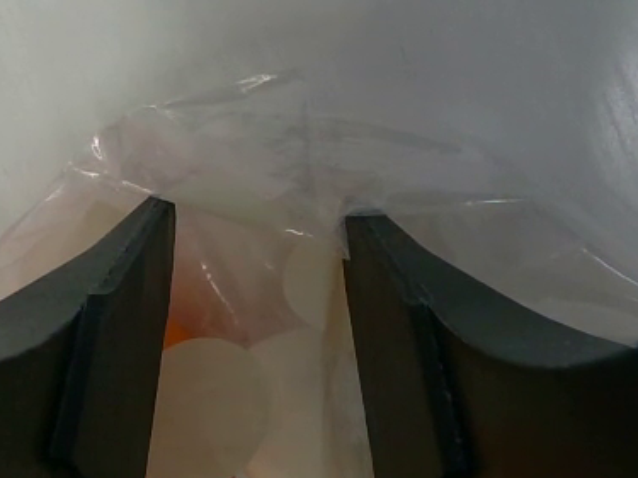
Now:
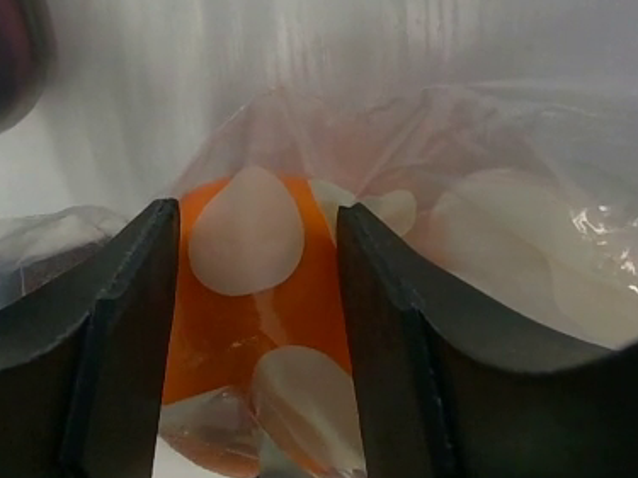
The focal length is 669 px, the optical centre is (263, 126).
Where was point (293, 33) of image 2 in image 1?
hidden
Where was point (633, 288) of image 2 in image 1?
out of view
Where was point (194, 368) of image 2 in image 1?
out of view
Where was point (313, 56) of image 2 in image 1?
hidden
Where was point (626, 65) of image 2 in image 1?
hidden
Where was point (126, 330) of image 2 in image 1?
on the gripper
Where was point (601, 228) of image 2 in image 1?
hidden
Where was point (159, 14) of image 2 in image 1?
out of view
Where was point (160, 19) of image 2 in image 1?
out of view
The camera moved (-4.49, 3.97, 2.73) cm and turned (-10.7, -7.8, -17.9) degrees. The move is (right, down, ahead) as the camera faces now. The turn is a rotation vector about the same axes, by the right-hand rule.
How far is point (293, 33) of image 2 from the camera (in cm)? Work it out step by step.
Same point in image 1: hidden, so can't triangulate
Depth by eye ≈ 19.2 cm
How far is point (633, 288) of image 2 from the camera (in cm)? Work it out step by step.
Same point in image 1: out of view, so can't triangulate
Depth by eye ≈ 15.6 cm
